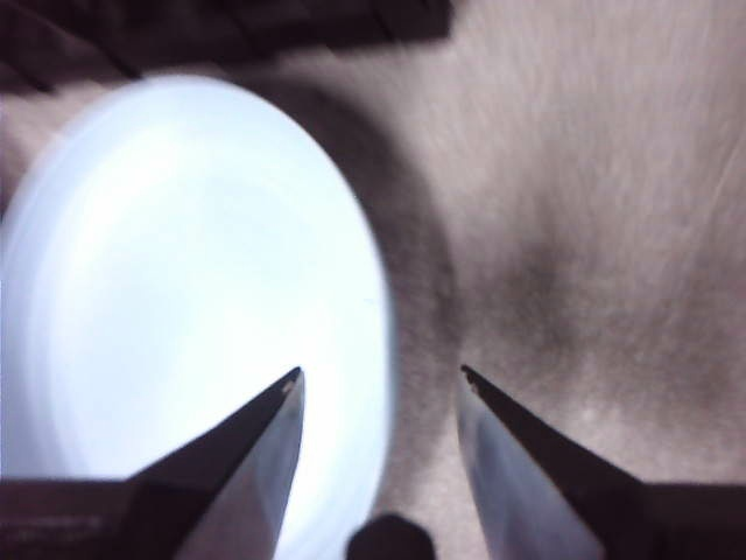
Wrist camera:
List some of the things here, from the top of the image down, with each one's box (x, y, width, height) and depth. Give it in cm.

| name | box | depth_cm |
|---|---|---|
| black plastic object | [0, 0, 450, 90] | 21.4 |
| white plate | [1, 77, 394, 483] | 21.8 |

